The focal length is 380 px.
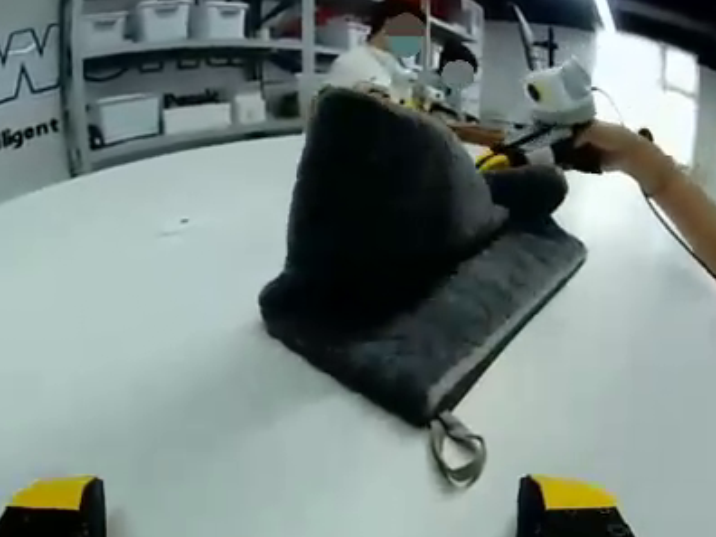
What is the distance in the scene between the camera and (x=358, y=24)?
2522 millimetres

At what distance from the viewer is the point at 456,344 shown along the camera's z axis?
0.188m

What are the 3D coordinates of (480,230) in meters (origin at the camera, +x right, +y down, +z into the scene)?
(0.095, -0.031, 0.288)

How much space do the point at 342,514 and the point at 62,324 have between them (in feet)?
0.709

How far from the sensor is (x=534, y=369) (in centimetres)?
19.7

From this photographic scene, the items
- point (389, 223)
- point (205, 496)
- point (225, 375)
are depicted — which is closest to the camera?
point (205, 496)

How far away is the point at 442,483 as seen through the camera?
0.129m

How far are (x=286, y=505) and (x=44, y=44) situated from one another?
2.650 meters

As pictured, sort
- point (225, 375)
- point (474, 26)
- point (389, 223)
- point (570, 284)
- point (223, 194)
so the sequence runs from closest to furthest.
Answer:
point (225, 375) < point (389, 223) < point (570, 284) < point (223, 194) < point (474, 26)

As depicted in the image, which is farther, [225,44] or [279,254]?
[225,44]

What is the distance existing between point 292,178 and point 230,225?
21.5 cm

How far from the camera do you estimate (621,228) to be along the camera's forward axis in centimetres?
51.5

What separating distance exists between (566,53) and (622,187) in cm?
493.0

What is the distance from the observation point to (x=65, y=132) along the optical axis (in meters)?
1.730

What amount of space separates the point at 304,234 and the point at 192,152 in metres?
0.788

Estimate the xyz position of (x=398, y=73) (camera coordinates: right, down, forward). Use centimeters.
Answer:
(19.1, -82.7, 147.5)

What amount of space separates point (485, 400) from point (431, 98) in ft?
4.980

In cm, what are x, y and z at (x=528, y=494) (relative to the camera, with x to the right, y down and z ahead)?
(5.6, 6.7, 9.6)

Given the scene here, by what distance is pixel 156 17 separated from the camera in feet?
4.805

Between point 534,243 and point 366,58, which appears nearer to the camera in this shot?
point 534,243

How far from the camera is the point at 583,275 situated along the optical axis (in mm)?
322

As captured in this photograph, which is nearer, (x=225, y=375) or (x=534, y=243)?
(x=225, y=375)

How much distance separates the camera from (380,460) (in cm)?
13.9
